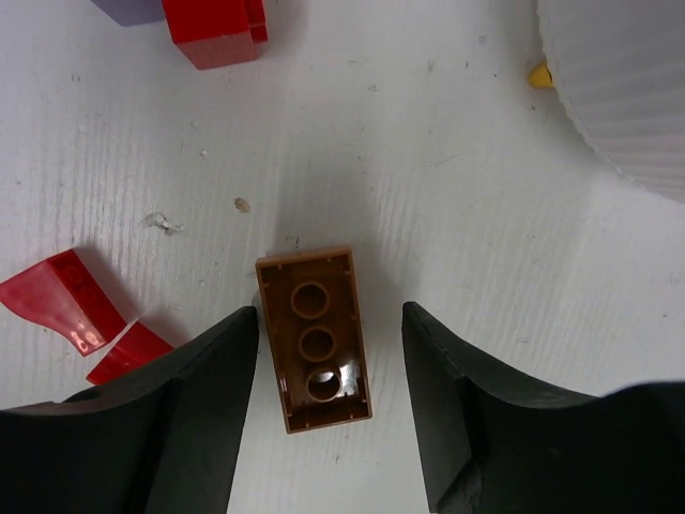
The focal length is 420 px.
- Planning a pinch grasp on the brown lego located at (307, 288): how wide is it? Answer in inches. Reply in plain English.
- To grasp the brown lego located at (307, 288), the gripper must open about 1.2 inches.
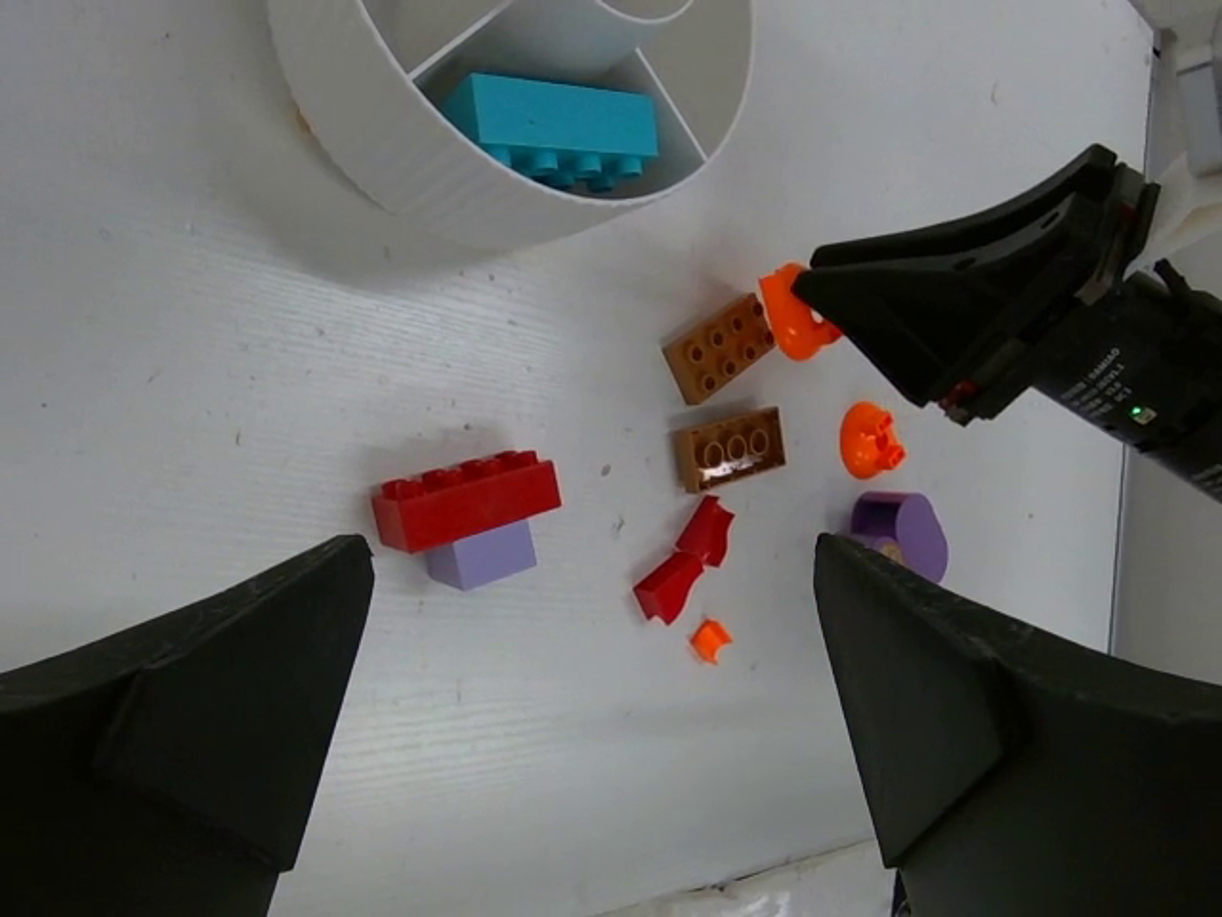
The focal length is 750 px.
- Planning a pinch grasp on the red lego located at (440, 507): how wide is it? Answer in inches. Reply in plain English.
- To grasp the red lego located at (440, 507), the gripper must open about 1.0 inches.
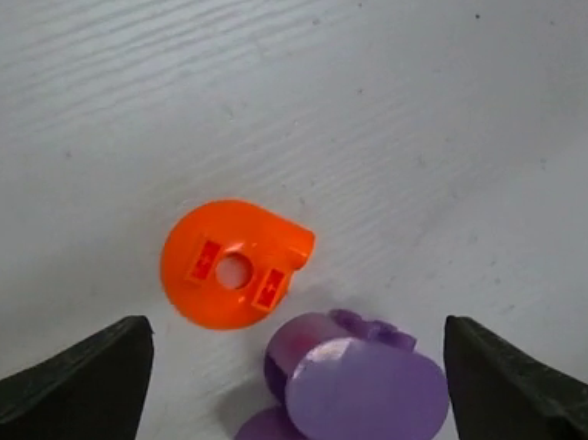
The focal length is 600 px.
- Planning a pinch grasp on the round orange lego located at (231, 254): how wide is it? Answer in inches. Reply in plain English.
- To grasp the round orange lego located at (231, 254), the gripper must open about 1.7 inches.
